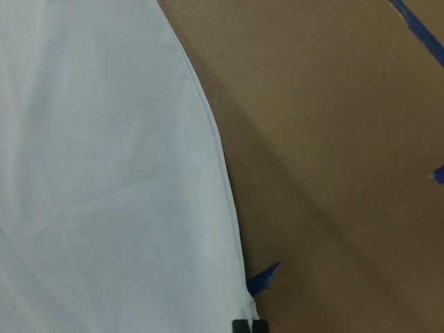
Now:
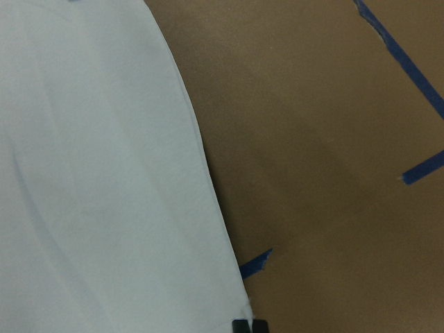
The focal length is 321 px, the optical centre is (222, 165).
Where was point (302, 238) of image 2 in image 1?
[316, 249]
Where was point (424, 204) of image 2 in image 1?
out of view
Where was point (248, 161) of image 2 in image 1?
[248, 157]
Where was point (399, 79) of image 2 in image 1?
[425, 62]
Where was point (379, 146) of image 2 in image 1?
[404, 139]
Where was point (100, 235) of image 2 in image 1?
[70, 247]
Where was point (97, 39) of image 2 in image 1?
[73, 19]
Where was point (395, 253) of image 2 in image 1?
[428, 267]
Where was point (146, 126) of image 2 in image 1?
[128, 117]
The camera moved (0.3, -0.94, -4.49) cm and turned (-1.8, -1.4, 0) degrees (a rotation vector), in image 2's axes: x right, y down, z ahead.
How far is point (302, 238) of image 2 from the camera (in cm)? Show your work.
Same point in image 1: (316, 249)
Lens distortion: small
With the camera's turn undone = (316, 249) rotated by (1.8, 1.4, 0) degrees = (324, 239)
Disparity in x = 324 - 302 = 22 px
Pixels from centre = 324 - 222 = 102 px
Depth = (focal length · move right - pixels from centre · move ahead) / disparity = (321 · 0.3 - 102 · (-4.49)) / 22 = (96.3 - (-457.98)) / 22 = 554.28 / 22 = 25.2 cm
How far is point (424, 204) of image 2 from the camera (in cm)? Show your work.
Same point in image 1: out of view, so can't triangulate
Estimated depth ≈ 25.0 cm
